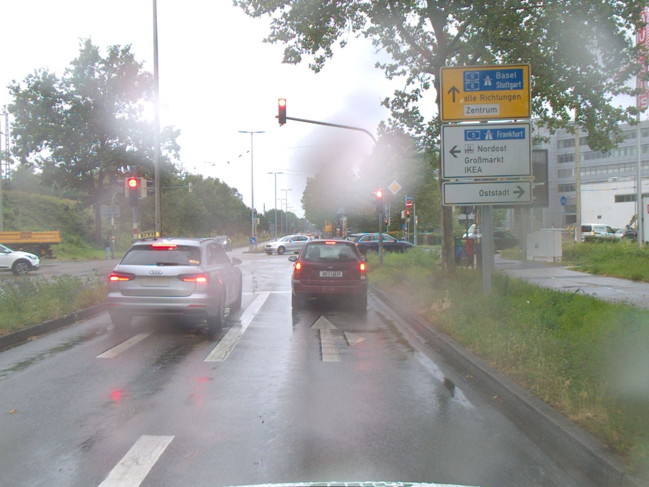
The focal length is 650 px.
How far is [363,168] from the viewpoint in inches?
573

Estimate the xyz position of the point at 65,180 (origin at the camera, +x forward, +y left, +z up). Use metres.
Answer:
(69.25, 27.34, 6.30)

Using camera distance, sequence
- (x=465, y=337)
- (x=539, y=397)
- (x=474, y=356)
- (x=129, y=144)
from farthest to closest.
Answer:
(x=129, y=144) → (x=465, y=337) → (x=474, y=356) → (x=539, y=397)

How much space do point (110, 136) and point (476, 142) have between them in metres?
63.3

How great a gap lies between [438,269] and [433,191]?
1.66 metres

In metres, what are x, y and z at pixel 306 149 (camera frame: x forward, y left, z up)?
(14.24, 0.38, 1.94)

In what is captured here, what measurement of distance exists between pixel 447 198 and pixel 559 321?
23.5 feet

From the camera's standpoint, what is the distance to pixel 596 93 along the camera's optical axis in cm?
1403

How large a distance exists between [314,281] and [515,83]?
19.7 feet

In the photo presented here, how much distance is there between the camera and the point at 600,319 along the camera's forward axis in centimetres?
947

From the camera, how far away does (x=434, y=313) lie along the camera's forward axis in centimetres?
1129

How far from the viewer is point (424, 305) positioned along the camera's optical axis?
1301 centimetres

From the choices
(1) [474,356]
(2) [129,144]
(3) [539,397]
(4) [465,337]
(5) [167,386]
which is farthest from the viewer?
(2) [129,144]

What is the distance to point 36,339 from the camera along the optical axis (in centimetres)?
973

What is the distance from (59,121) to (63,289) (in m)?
62.0

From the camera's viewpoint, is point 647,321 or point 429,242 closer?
point 647,321

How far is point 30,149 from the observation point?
65.5 meters

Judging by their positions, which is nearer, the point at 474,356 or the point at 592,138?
the point at 474,356

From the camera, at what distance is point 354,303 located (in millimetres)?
14787

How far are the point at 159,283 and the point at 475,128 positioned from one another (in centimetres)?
776

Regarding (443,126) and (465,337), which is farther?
(443,126)

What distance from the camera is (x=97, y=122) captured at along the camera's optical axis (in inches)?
2558

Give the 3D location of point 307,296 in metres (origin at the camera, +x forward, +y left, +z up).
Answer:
(13.93, 0.36, -1.07)
